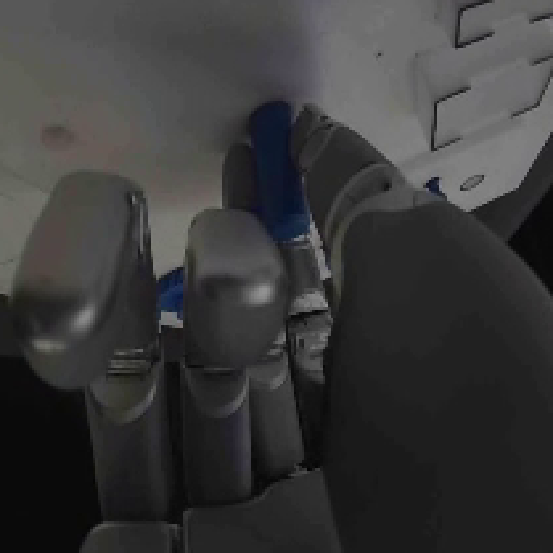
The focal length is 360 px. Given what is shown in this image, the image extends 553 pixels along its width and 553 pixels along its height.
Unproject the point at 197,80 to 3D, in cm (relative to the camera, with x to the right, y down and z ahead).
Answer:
(-2.6, -4.8, 10.6)

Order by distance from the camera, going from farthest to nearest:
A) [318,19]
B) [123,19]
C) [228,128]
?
[228,128]
[318,19]
[123,19]

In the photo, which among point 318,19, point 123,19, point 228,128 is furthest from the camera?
point 228,128

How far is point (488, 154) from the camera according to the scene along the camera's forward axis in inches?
8.55

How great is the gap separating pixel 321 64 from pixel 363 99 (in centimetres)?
3.6

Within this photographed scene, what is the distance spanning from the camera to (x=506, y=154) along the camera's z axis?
0.229 m

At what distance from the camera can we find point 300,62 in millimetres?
112

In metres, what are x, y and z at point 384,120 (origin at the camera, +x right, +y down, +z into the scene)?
(0.052, -0.063, 0.165)

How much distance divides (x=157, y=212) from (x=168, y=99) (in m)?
0.063

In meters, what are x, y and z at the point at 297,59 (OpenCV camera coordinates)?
(0.005, -0.058, 0.111)

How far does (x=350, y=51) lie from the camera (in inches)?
4.81

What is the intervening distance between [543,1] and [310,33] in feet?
0.314

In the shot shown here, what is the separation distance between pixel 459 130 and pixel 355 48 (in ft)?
0.224

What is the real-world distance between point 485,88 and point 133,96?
0.138 meters

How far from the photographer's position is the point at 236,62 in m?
0.104

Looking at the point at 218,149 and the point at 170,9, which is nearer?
the point at 170,9

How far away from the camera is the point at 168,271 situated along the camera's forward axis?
0.238 m

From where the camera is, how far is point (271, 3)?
0.090 m

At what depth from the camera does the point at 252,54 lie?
10.3 cm

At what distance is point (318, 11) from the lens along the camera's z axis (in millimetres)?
105

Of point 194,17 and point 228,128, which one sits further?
point 228,128

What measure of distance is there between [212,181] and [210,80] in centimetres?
5.1

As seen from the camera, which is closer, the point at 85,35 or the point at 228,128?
the point at 85,35
